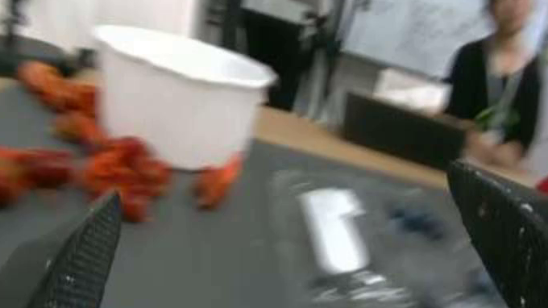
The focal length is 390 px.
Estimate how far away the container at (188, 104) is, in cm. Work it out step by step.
Real size ≈ 18.2 cm
Edge pixels: (100, 75), (253, 126)
Size in the image = √((253 − 100)² + (126 − 75)²) = 161 px
Distance from the camera = focal length × real size ÷ size in the image = 390 × 18.2 ÷ 161 = 44.1 cm
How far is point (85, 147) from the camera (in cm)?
43.3
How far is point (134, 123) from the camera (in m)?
0.43
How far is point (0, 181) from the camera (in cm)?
29.6
